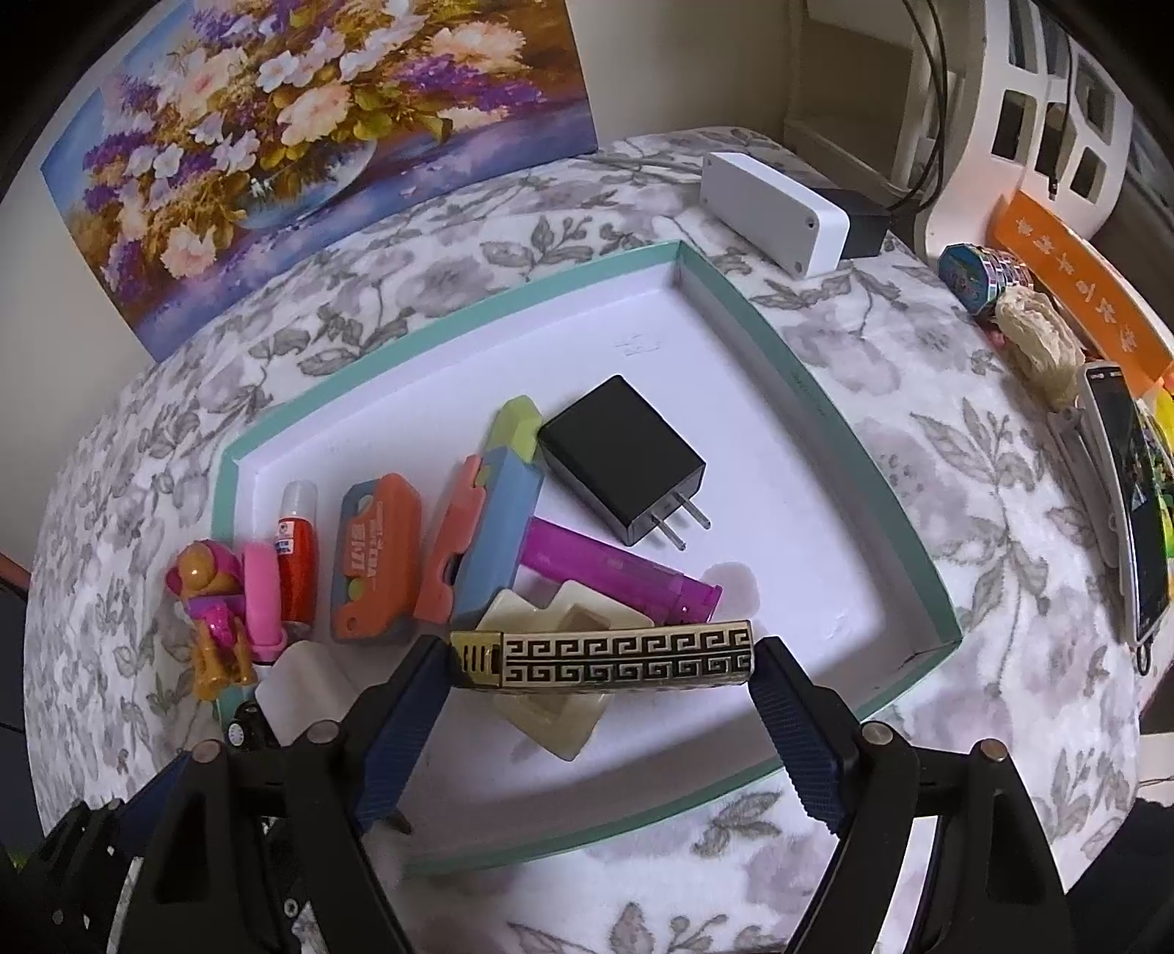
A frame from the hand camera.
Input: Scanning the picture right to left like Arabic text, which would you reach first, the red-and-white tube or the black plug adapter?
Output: the black plug adapter
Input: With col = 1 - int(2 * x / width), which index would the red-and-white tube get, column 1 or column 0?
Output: column 1
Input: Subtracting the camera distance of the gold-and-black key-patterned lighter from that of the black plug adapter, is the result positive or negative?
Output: positive
